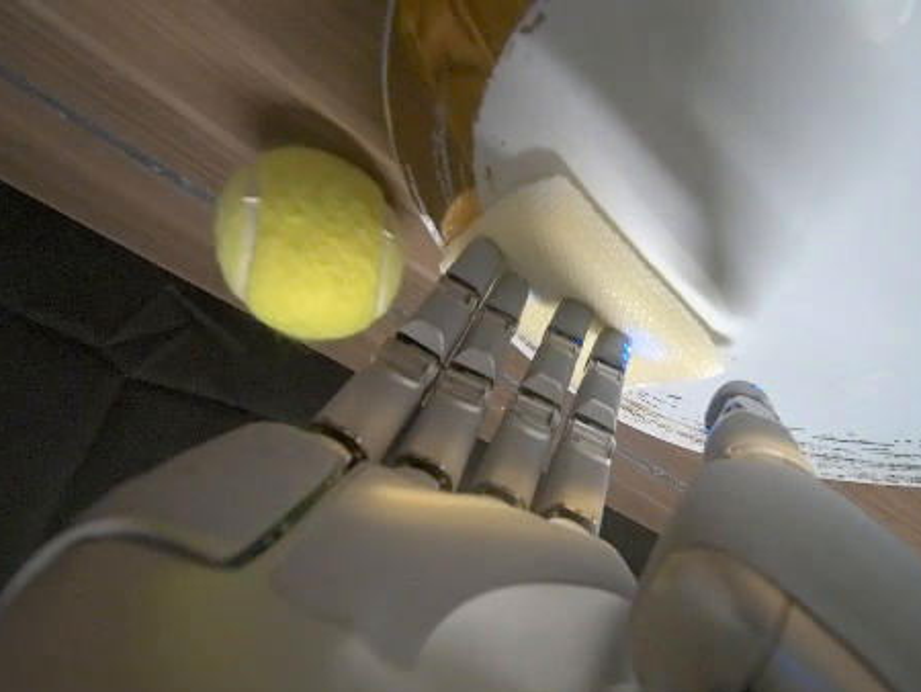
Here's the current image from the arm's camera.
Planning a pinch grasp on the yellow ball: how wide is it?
Something like 5.7 cm.

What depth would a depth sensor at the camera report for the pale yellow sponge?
It's about 12.9 cm away.

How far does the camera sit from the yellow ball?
The depth is 14.0 cm.

